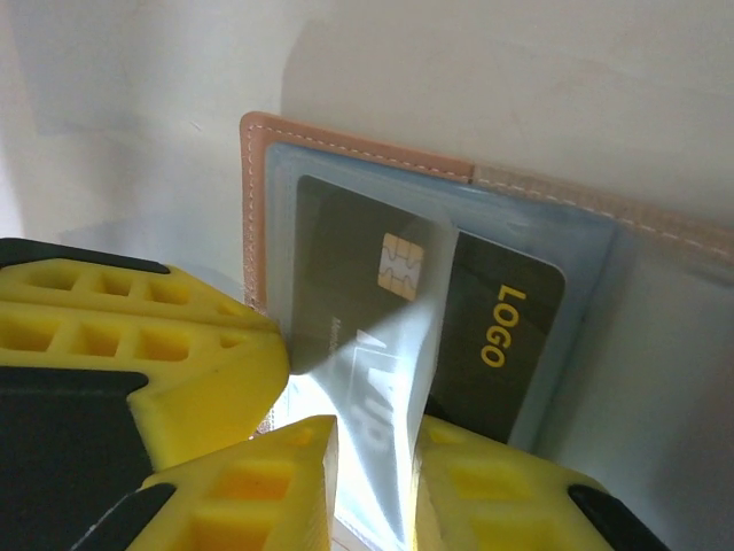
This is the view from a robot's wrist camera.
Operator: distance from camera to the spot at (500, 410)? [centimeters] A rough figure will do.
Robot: about 8 centimeters
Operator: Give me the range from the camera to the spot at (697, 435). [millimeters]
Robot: about 70 millimeters
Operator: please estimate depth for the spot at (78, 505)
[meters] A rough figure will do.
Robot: about 0.08 meters
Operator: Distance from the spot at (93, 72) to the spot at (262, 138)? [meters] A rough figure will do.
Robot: about 0.09 meters
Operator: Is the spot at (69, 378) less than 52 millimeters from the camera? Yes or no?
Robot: no
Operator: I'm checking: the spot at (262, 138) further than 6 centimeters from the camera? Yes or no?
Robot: yes
